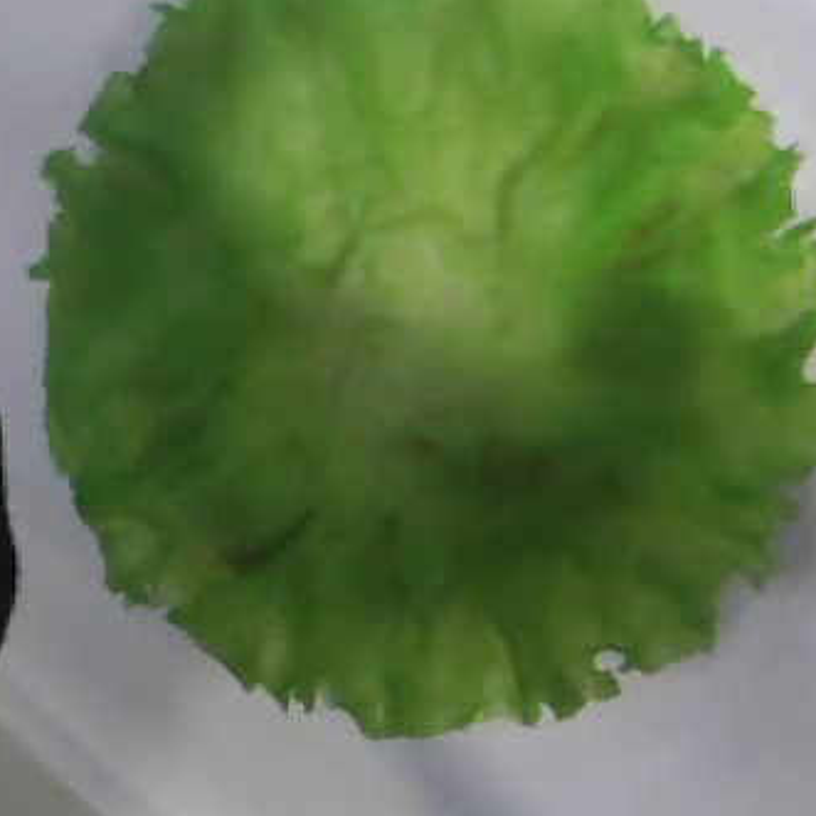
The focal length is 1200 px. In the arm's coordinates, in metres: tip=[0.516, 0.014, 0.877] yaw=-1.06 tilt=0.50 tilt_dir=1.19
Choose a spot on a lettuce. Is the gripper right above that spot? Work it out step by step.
Lettuce: at (437, 299)
Going straight down, the gripper lands at: (547, 420)
Gap right in the image ≈ -0.016 m
Gap up in the image ≈ 0.016 m
Image right, in the arm's axes = (cos(yaw), sin(yaw)) = (cos(-1.06), sin(-1.06)) = (0.489, -0.872)
Image up, in the arm's axes = (-sin(yaw), cos(yaw)) = (0.872, 0.489)
Move = gap right · image right + gap up · image up = -0.016 · (0.489, -0.872) + 0.016 · (0.872, 0.489) = (0.006, 0.022) m
Goal = tip + move = (0.516, 0.014) + (0.006, 0.022) = (0.522, 0.036) m
Length of the move = √(0.006² + 0.022²) = 0.023 m
Lined up (within 0.02 m)? 0.023 ≥ 0.02, so no
